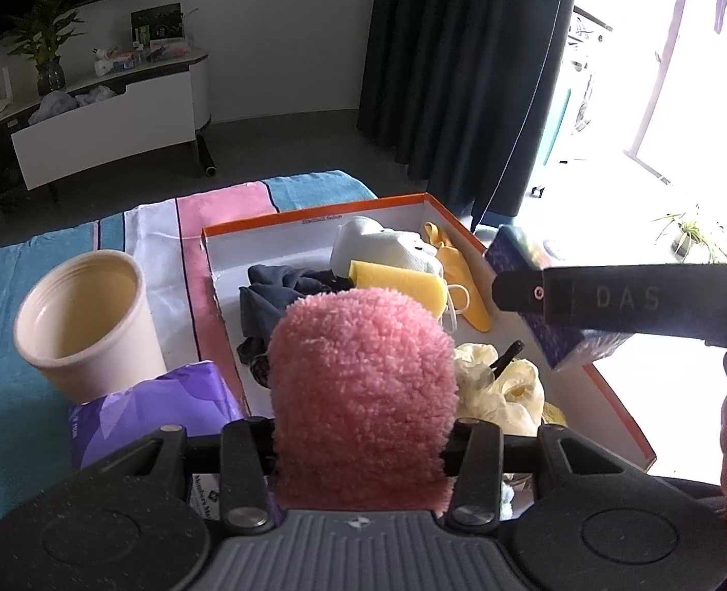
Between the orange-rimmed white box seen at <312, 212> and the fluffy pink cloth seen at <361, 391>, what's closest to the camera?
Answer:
the fluffy pink cloth
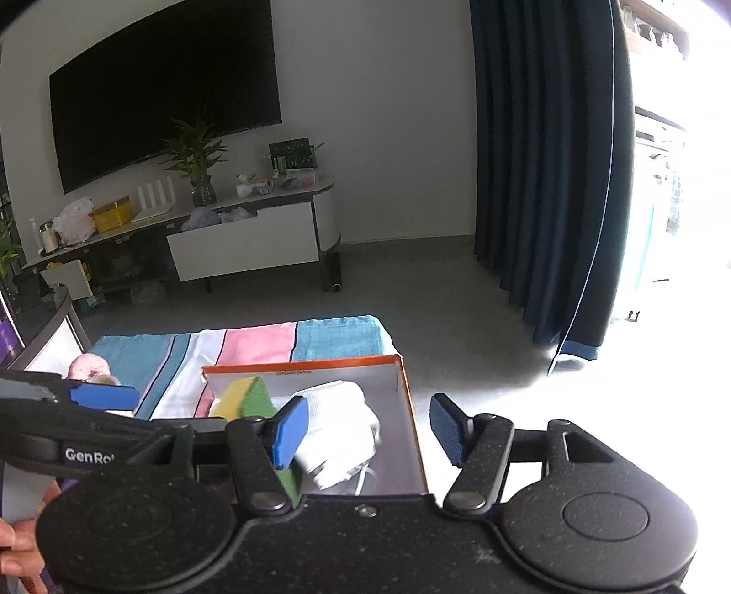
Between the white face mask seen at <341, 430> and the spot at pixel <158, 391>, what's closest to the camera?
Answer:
the white face mask seen at <341, 430>
